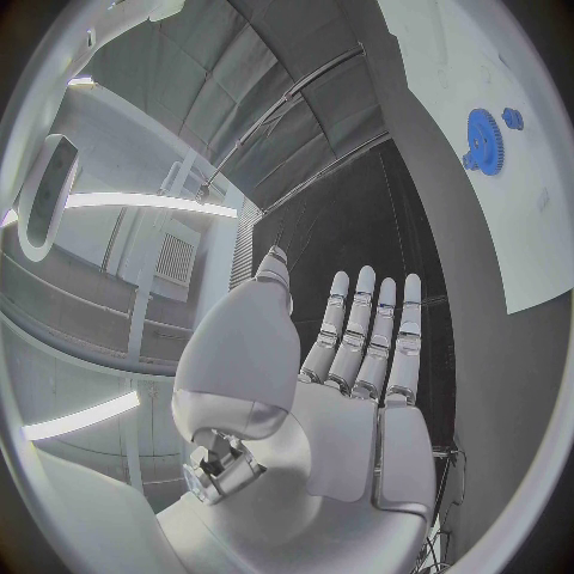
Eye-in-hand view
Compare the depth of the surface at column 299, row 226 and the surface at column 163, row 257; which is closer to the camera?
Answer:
surface at column 299, row 226
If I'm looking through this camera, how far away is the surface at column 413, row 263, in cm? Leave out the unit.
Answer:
62.1
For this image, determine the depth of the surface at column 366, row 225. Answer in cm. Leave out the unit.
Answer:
77.2
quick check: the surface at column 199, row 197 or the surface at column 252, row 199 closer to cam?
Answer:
surface at column 199, row 197
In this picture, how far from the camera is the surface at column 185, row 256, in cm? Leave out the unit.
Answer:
185.5
